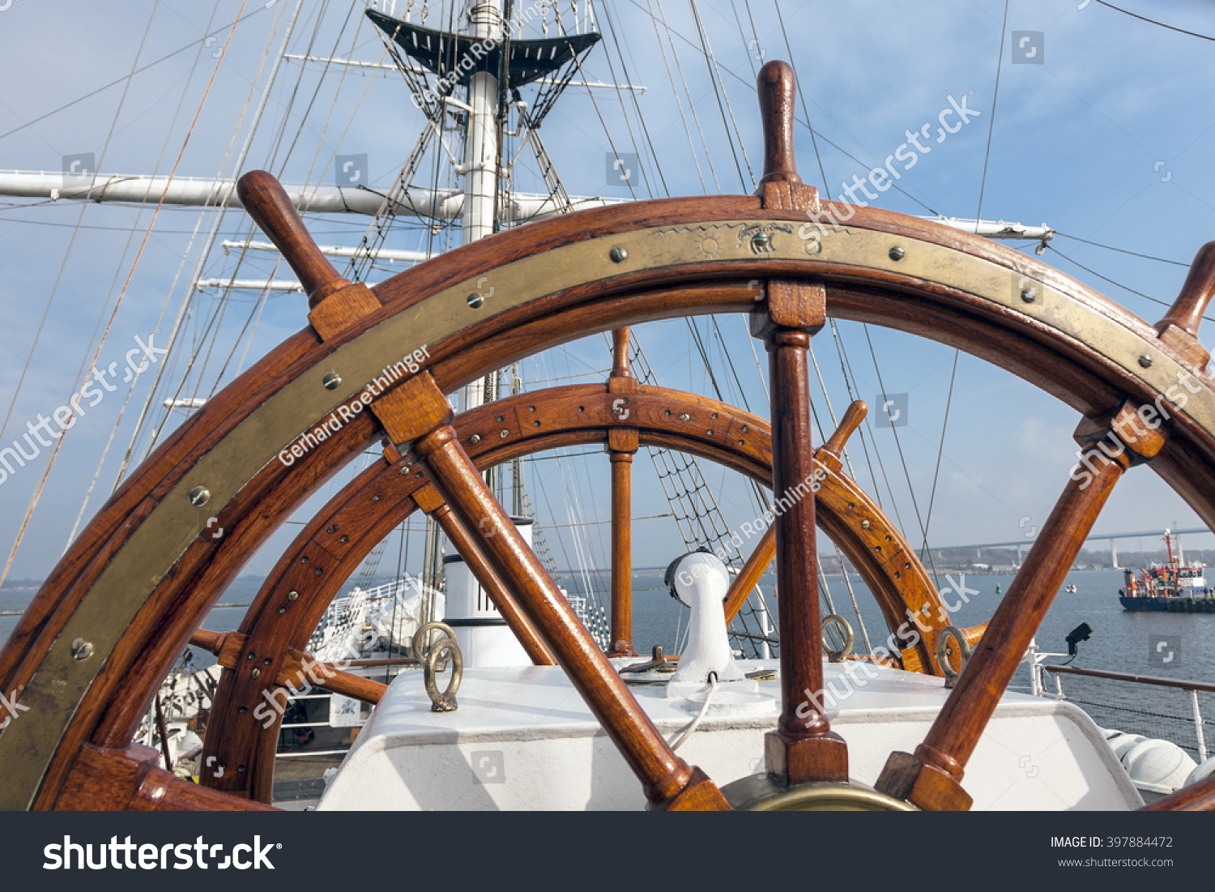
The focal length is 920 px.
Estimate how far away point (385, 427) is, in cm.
108.4
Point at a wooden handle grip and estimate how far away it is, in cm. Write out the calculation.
Location: (288, 233)
Endpoints: (247, 174), (330, 293)
Size in pixels = √((330 − 247)² + (293 − 174)²) = 145 px
Actual size ≈ 17.8 cm
Depth = focal length × actual size / size in pixels = 920 × 17.8 / 145 = 112.9 cm
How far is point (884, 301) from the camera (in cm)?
116.6
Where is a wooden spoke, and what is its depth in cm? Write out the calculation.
Location: (795, 461)
Endpoints: (775, 62), (804, 777)
Size in pixels = √((804 − 775)² + (777 − 62)²) = 716 px
Actual size ≈ 87.1 cm
Depth = focal length × actual size / size in pixels = 920 × 87.1 / 716 = 111.9 cm
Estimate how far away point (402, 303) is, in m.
1.081
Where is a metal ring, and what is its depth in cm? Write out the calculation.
Location: (435, 670)
Endpoints: (440, 624), (441, 711)
Size in pixels = √((441 − 440)² + (711 − 624)²) = 87 px
Actual size ≈ 14.1 cm
Depth = focal length × actual size / size in pixels = 920 × 14.1 / 87 = 149.1 cm
